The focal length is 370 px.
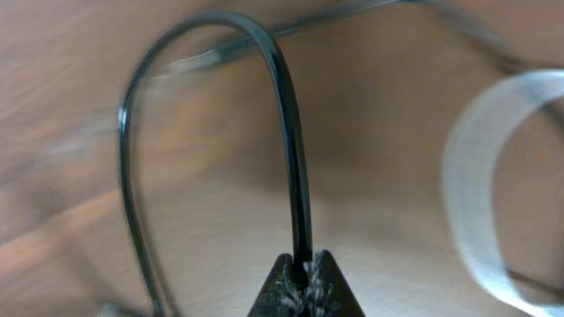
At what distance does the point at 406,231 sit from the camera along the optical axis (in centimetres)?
15.9

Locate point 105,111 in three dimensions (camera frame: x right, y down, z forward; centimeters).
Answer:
(-8.9, -2.4, 18.9)

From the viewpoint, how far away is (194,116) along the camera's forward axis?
0.592 ft

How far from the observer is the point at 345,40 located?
0.170 m

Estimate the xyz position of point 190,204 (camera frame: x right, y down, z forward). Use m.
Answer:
(-0.043, 0.022, 0.178)

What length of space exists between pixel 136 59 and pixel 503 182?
0.182 m

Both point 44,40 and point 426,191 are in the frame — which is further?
point 44,40

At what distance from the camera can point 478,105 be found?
0.516ft

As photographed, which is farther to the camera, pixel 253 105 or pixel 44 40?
pixel 44 40

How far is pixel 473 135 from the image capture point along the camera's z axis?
15.7 cm

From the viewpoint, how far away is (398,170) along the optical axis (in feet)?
0.530

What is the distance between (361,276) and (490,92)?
3.90 inches

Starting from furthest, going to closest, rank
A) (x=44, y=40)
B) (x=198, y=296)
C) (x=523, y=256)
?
(x=44, y=40), (x=198, y=296), (x=523, y=256)

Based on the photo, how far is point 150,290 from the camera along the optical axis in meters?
0.178

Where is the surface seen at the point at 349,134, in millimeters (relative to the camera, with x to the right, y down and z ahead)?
(31, -11, 167)

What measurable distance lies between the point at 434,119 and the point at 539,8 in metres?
0.067

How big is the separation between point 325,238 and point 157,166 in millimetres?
88

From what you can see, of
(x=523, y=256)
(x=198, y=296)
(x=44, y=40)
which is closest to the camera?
(x=523, y=256)

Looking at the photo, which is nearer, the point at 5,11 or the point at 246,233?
the point at 246,233

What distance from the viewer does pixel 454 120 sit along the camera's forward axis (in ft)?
0.521

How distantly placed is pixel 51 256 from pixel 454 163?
0.200m

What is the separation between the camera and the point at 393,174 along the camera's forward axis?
0.162 metres
